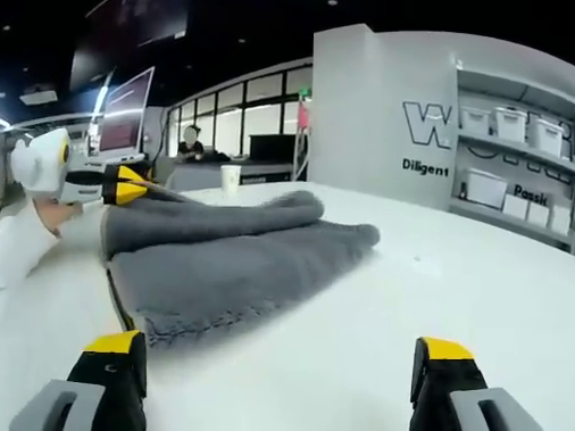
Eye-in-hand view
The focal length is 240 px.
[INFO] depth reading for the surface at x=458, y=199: 62 in
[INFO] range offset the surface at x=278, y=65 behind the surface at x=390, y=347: 138 in
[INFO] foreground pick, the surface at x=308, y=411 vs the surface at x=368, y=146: the surface at x=308, y=411
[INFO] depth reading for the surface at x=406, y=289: 10 in
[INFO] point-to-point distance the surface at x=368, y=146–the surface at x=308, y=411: 107 in
